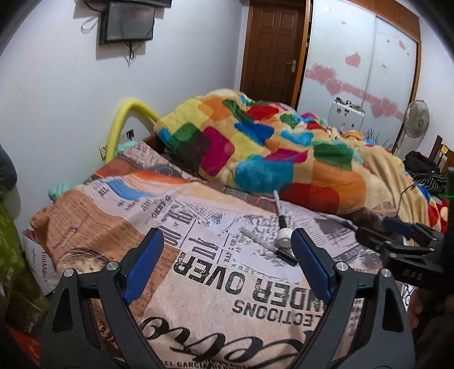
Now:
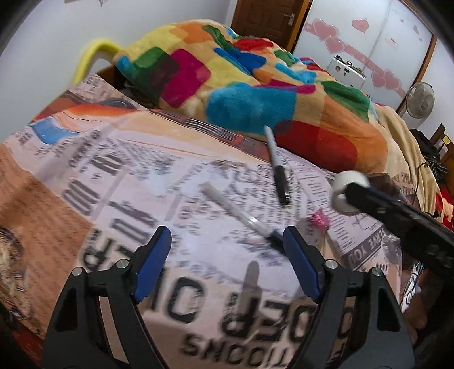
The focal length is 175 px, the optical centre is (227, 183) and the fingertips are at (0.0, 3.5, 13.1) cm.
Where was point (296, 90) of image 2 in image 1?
[294, 160]
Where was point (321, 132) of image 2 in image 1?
[312, 188]
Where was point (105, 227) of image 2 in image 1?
[189, 251]
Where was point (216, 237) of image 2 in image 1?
[249, 253]
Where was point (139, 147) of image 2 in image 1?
[200, 207]
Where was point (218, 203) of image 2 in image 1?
[249, 237]
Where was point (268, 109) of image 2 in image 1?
[275, 177]
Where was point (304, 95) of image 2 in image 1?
[299, 164]
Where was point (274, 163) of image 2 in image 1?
[279, 214]
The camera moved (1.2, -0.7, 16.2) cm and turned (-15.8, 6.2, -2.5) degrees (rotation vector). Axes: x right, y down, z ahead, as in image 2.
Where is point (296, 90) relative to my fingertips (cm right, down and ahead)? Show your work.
In image 1: (294, 160)
Lens distortion: too large to triangulate
Estimated depth: about 25.9 cm
Right of the camera: about 12.3 cm
Down from the camera: about -16.3 cm
From the fingertips = (right, down, depth) - fingertips = (12.3, -16.3, 25.9) - (0.0, 3.5, 13.1) = (12.3, -19.8, 12.8) cm
Between the fingers? no
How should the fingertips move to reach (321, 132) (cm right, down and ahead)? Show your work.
In image 1: (312, 188)
Lens distortion: too large to triangulate
Estimated depth: about 26.7 cm
Right of the camera: about 16.7 cm
Down from the camera: about -8.8 cm
From the fingertips = (right, down, depth) - fingertips = (16.7, -8.8, 26.7) - (0.0, 3.5, 13.1) = (16.7, -12.3, 13.6) cm
Between the fingers? no
